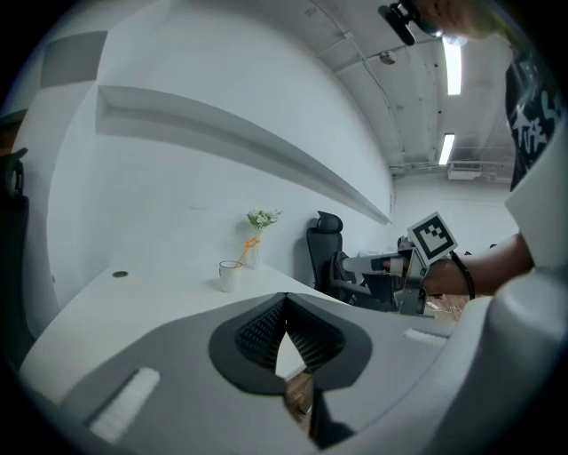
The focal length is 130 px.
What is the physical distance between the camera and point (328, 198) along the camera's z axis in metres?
1.247

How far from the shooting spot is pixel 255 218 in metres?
0.619

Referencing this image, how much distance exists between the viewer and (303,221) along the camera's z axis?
40.49 inches

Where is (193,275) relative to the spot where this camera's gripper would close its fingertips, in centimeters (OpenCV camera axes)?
(-38.7, 14.8, 37.4)

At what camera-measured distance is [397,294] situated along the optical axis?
163mm

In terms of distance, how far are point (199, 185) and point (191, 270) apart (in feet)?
1.292

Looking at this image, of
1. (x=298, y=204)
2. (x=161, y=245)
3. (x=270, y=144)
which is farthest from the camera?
(x=298, y=204)

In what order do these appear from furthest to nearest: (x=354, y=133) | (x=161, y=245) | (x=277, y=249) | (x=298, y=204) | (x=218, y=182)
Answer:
(x=354, y=133) > (x=298, y=204) > (x=277, y=249) > (x=218, y=182) > (x=161, y=245)

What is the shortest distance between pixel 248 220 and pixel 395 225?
4.858 m

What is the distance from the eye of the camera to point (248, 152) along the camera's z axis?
0.690 m

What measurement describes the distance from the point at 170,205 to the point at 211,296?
0.423 metres

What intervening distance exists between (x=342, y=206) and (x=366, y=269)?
139.4cm

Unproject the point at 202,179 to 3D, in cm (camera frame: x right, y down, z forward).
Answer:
(-38.5, -22.5, 55.9)

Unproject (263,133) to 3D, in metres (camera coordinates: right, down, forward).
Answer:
(-0.109, -0.487, 0.610)

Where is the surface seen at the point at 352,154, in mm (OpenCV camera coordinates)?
(754, -805, 1272)

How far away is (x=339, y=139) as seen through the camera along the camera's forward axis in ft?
3.498

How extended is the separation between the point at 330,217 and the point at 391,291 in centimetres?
93.9

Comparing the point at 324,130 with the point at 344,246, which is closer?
the point at 324,130

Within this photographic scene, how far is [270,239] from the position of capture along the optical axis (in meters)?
0.841

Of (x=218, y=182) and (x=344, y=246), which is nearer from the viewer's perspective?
(x=218, y=182)

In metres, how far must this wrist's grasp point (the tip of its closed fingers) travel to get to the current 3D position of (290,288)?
0.447

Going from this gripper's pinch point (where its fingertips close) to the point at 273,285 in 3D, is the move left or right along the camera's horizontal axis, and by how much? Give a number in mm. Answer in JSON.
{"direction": "left", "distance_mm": 50}

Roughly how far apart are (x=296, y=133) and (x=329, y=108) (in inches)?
27.08

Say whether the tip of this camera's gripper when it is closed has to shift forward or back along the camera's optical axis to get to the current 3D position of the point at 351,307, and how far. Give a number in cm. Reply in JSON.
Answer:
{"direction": "back", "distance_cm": 3.3}

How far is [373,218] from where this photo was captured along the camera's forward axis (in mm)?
2413

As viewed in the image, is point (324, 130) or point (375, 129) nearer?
point (324, 130)

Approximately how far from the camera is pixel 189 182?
521mm
